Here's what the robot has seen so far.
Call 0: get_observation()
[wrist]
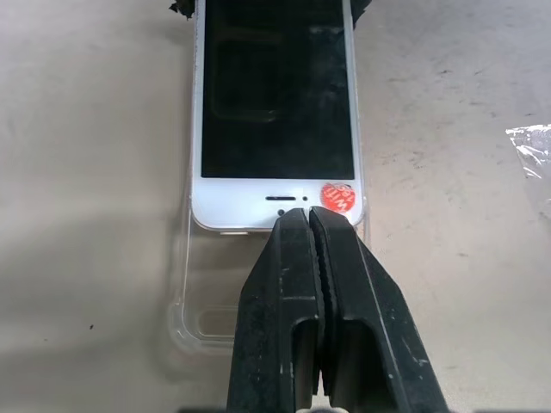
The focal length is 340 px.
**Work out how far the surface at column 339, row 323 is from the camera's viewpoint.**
Approx. 59 millimeters

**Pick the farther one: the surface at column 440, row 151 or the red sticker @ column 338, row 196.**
The surface at column 440, row 151

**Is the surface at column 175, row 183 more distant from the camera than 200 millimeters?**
No

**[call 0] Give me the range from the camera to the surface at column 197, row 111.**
Approx. 113 millimeters

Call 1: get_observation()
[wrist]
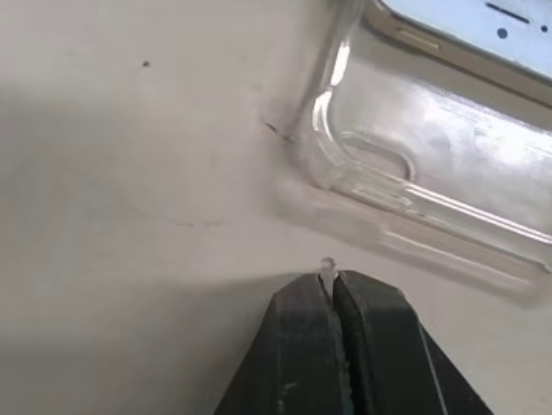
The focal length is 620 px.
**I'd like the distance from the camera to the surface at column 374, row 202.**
Approx. 112 millimeters

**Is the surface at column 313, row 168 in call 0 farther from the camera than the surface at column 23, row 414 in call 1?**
Yes

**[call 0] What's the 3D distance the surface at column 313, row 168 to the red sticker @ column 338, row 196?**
Approx. 12 millimeters

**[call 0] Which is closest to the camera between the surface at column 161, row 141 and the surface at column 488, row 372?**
The surface at column 488, row 372

